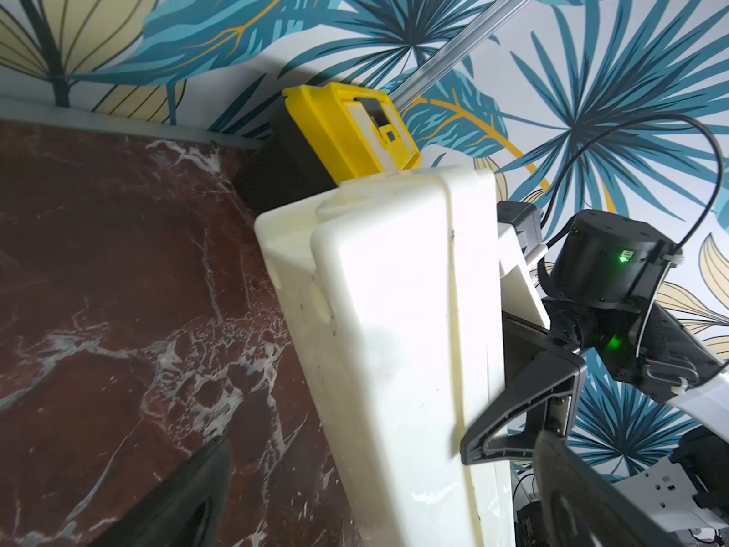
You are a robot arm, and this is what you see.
> Is the surface at (106, 484) or is the surface at (295, 451) the farther one from the camera?
The surface at (295, 451)
> Depth ordering question: the surface at (74, 424) in front of the surface at (274, 430) relative to the camera? Write 1 for yes and 0 for no.
1
> What distance separates the yellow-and-black toolbox at (352, 128) from the camera?
34.3 centimeters
> Estimate the camera's range to the surface at (648, 141).
54.8 centimeters
